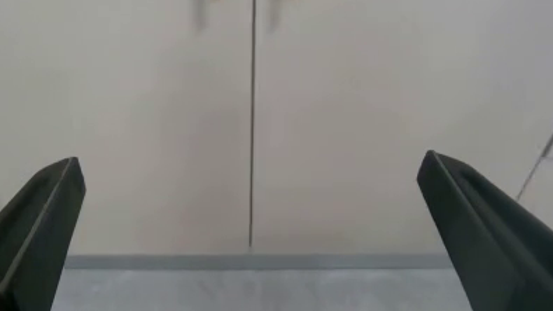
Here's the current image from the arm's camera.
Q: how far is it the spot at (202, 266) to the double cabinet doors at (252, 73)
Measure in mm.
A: 439
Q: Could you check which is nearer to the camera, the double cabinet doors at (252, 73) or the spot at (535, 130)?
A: double cabinet doors at (252, 73)
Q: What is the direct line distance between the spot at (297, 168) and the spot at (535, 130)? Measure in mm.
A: 316
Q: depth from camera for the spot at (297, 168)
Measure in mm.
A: 648
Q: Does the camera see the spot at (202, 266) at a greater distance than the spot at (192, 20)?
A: yes
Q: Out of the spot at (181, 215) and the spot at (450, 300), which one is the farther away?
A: spot at (450, 300)
